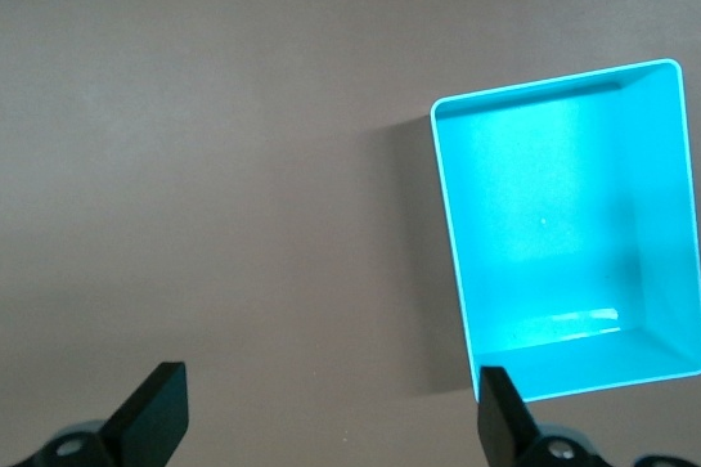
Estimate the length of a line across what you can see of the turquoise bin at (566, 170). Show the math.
Actual span ≈ 25.1 cm
Edges: (453, 252), (695, 214)
Span in pixels = √((695 - 453)² + (252 - 214)²) = 245 px
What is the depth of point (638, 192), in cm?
56.7
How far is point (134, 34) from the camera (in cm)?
56.2
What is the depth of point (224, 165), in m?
0.58
